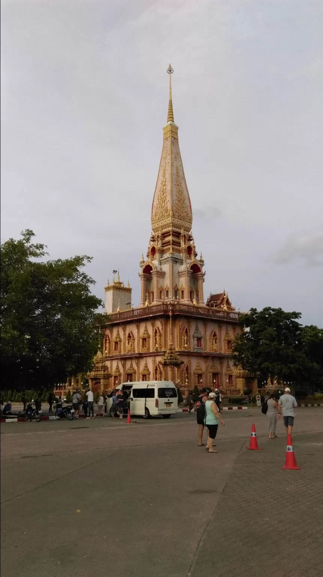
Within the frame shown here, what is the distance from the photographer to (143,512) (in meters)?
6.37

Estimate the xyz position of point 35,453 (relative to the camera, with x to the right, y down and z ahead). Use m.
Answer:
(-3.24, 4.26, 11.75)

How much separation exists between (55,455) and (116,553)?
7124mm

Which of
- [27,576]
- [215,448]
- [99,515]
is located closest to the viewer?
[27,576]

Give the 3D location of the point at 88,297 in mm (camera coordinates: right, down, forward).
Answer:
(-4643, 583, 28891)

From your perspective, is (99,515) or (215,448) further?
(215,448)

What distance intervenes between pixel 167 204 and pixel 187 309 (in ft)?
47.9

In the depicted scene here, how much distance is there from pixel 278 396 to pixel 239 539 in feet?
119

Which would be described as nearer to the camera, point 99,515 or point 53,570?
point 53,570

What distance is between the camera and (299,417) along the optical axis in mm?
27188

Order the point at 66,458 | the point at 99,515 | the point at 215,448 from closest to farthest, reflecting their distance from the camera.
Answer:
the point at 99,515 → the point at 66,458 → the point at 215,448

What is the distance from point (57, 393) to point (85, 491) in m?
53.1

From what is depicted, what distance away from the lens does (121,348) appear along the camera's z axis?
53031 millimetres

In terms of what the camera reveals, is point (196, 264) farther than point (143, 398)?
Yes

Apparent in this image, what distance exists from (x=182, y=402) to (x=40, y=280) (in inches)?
1026

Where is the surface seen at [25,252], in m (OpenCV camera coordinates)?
(-4.36, -1.15, 14.62)

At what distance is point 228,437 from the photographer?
53.7ft

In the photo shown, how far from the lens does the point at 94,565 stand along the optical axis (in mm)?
4570

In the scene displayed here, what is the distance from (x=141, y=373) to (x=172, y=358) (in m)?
7.81

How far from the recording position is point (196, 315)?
4884 centimetres

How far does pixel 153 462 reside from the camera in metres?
10.5

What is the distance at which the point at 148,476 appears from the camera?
8812 millimetres

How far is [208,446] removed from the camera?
12.3 m
